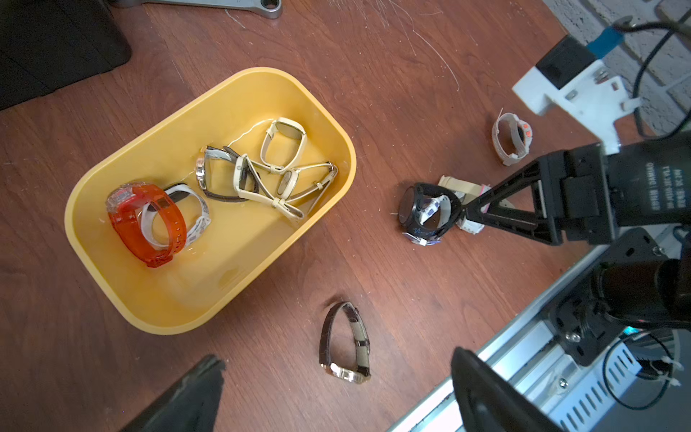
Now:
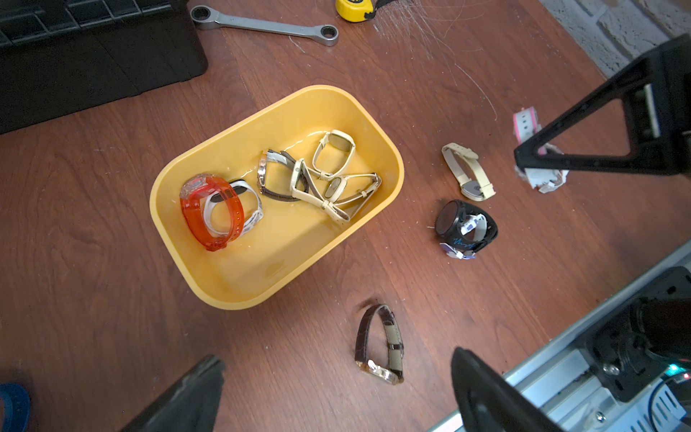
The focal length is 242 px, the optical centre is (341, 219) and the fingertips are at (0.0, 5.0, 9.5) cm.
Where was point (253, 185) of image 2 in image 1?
[195, 188]
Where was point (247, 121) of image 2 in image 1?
[174, 117]
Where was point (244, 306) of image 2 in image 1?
[192, 326]
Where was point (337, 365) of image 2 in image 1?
[303, 368]
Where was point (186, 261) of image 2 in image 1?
[118, 287]
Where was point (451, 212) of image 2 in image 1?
[409, 200]
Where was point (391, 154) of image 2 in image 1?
[342, 142]
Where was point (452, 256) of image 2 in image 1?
[416, 243]
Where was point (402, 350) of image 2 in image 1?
[368, 346]
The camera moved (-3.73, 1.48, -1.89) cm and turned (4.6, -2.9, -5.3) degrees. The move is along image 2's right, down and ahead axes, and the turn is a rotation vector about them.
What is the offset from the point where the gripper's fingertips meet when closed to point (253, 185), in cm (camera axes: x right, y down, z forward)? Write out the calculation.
Match in image 1: (195, 188)
Lens distortion: small
With the camera's turn undone = (195, 188) rotated by (-4.6, 2.9, 5.3) degrees = (215, 196)
Disparity in x = 215 - 253 = -38 px
Pixels from centre = 215 - 341 = -126 px
Depth = (focal length × move right - pixels from centre × move ahead) / disparity = (242 × (-3.73) - (-126) × (-1.89)) / (-38) = (-902.66 - 238.14) / (-38) = -1140.8 / (-38) = 30.0 cm
Right of the camera ≈ -10.9 cm
Down from the camera ≈ -3.9 cm
Offset = (right, down, depth) - fingertips = (-10.9, -3.9, 30.0) - (0.0, 5.0, 9.5) = (-10.9, -8.9, 20.5) cm
Between the fingers? no
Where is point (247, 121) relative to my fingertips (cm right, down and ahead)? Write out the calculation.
Match in image 1: (174, 117)
Lens distortion: small
With the camera's turn undone = (174, 117) rotated by (-4.6, 2.9, 5.3) degrees = (205, 129)
Disparity in x = 205 - 247 = -42 px
Pixels from centre = 205 - 341 = -136 px
Depth = (focal length × move right - pixels from centre × move ahead) / disparity = (242 × (-3.73) - (-136) × (-1.89)) / (-42) = (-902.66 - 257.04) / (-42) = -1159.7 / (-42) = 27.6 cm
Right of the camera ≈ -10.8 cm
Down from the camera ≈ -10.5 cm
Offset = (right, down, depth) - fingertips = (-10.8, -10.5, 27.6) - (0.0, 5.0, 9.5) = (-10.8, -15.5, 18.1) cm
Between the fingers? no
